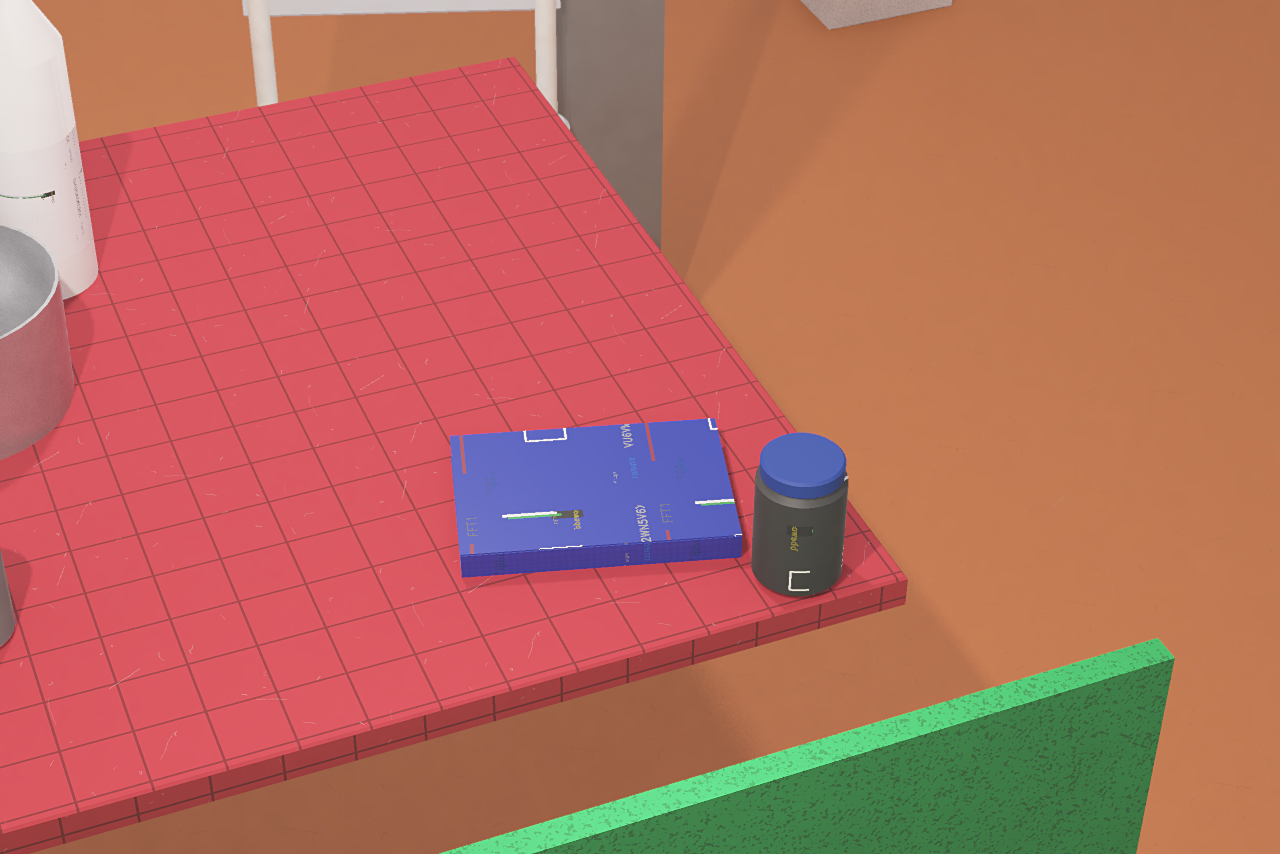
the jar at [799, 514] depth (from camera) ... 1.8 metres.
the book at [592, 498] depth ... 1.9 metres.
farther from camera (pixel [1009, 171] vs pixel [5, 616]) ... Pixel [1009, 171].
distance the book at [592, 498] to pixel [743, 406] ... 0.2 metres.
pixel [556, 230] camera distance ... 2.2 metres.
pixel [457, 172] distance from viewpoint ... 2.3 metres.
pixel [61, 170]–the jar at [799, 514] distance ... 0.7 metres.
